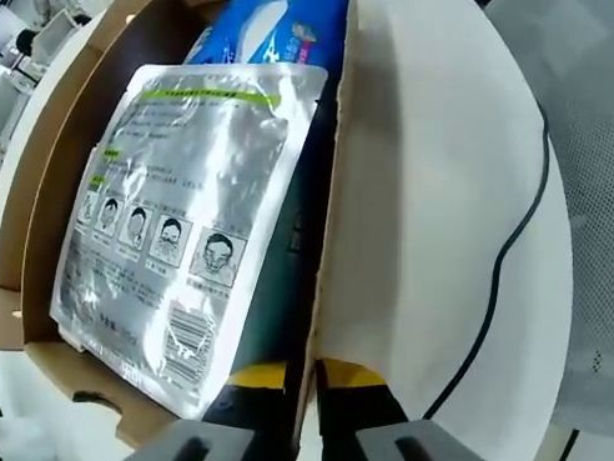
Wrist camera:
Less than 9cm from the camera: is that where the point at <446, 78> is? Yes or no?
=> No.
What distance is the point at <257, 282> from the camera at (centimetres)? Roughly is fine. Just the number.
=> 9
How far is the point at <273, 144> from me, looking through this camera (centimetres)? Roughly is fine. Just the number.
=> 9
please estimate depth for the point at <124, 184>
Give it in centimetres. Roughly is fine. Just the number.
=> 10
